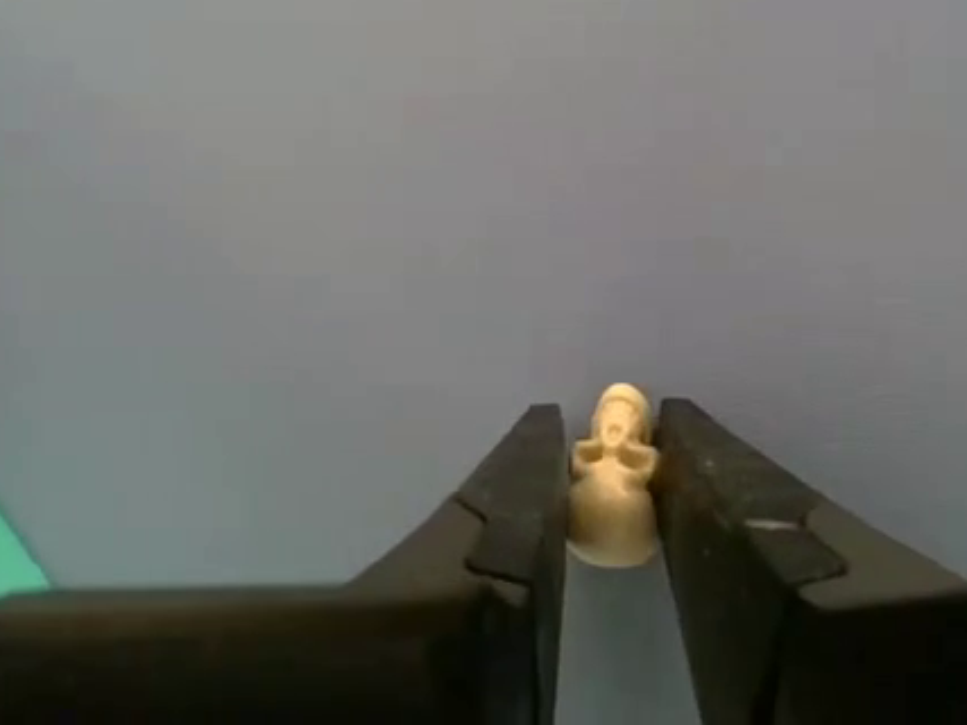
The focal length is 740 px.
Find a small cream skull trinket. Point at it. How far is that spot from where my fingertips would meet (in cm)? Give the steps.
Where the fingertips would meet: pixel (614, 446), depth ≈ 10.9 cm
Small cream skull trinket: pixel (617, 458), depth ≈ 9.5 cm
Ahead = object depth - fingertip depth = 9.5 - 10.9 = -1.4 cm
Right of the fingertips ≈ -0.1 cm
Down from the fingertips ≈ -0.1 cm
Total distance = √(ahead² + right² + down²) = √((-1.4)² + (-0.1)² + (-0.1)²) = 1.4 cm
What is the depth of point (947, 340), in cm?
9.4
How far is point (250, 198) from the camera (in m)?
0.137
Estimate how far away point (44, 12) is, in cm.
16.6
